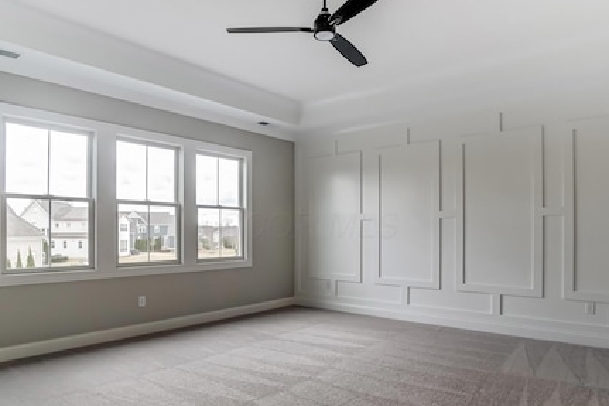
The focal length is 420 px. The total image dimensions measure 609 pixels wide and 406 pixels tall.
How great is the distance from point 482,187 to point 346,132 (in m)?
2.18

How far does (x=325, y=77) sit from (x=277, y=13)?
1.61 m

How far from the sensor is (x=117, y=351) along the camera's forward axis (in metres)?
4.15

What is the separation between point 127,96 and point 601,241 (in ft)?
17.3

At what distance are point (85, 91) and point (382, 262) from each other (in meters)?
4.16

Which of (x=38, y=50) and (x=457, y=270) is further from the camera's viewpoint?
(x=457, y=270)

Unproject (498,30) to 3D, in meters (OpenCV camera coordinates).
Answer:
(1.77, -1.56, 3.90)

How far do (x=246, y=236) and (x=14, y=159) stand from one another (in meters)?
2.98

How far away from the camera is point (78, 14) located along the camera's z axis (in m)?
3.65

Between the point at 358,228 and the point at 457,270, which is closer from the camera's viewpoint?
the point at 457,270

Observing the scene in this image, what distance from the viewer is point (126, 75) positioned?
168 inches

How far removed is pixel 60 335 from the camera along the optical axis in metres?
4.20

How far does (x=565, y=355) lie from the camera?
13.0 ft

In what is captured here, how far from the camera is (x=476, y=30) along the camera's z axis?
12.8 feet

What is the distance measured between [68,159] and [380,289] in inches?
164

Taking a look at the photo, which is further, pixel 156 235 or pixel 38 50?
pixel 156 235

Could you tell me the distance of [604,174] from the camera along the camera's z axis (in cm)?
429

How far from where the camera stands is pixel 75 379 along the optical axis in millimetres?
3346

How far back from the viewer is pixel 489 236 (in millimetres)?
4961

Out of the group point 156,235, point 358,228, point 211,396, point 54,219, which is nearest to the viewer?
point 211,396

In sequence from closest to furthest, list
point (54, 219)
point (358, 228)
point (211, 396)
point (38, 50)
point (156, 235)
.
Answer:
1. point (211, 396)
2. point (38, 50)
3. point (54, 219)
4. point (156, 235)
5. point (358, 228)

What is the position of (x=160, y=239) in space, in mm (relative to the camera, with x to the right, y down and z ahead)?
(-1784, 466, 5206)

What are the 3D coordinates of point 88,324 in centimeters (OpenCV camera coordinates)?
(-230, 130, 443)
